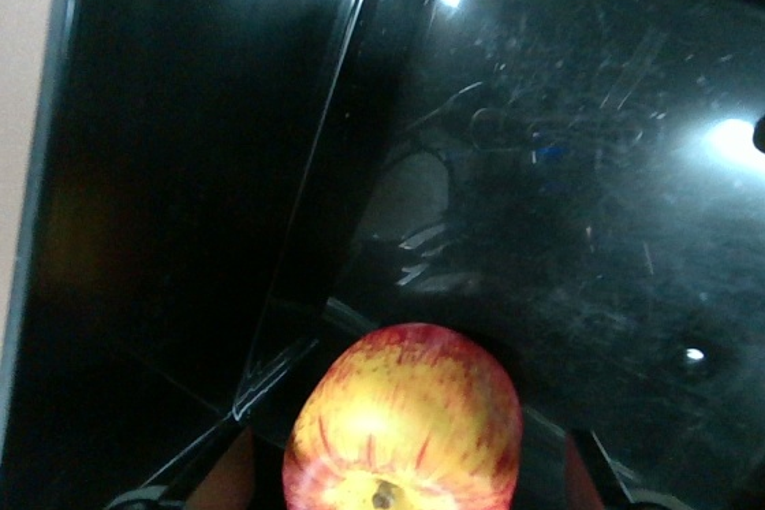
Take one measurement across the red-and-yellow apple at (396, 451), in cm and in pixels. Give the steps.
Real size: about 6.6 cm
Edge pixels: (286, 451), (519, 451)
Size in the image = 519 - 286 = 233 px
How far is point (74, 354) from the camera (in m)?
0.126
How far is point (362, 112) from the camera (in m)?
0.183
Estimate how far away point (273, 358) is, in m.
0.215
